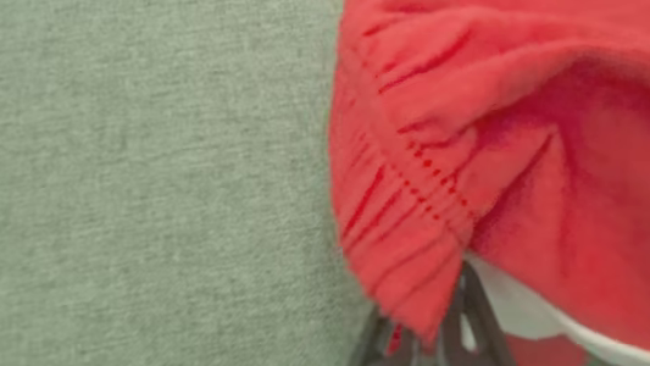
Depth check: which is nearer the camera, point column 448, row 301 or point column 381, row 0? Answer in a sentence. Checking point column 448, row 301 against point column 381, row 0, the one with less depth is point column 448, row 301.
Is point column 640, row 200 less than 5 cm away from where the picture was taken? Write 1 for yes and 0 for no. 0
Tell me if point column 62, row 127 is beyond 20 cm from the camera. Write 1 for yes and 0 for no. 0
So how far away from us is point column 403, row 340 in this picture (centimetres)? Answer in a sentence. Measured from the camera, point column 403, row 340 is 8.7 cm away.
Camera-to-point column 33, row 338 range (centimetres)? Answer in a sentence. Point column 33, row 338 is at a depth of 13.3 cm.
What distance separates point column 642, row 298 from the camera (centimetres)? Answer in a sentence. Point column 642, row 298 appears at a camera distance of 10.9 cm.
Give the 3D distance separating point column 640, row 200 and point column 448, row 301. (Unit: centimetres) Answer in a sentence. A straight line from point column 640, row 200 to point column 448, row 301 would be 4.6 cm long.
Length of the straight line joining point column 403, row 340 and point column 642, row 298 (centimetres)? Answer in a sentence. Measured in 3D, the distance from point column 403, row 340 to point column 642, row 298 is 5.6 cm.
